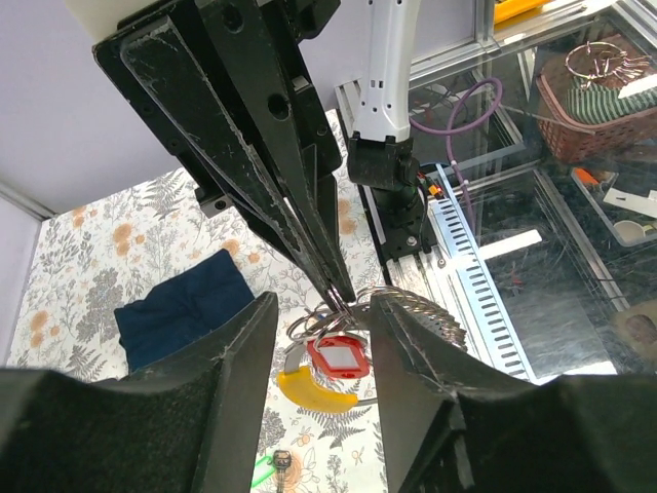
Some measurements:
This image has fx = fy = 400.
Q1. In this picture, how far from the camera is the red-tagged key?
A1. Roughly 17.6 centimeters from the viewpoint.

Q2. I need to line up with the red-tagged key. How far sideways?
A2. About 0.8 centimeters right, I think.

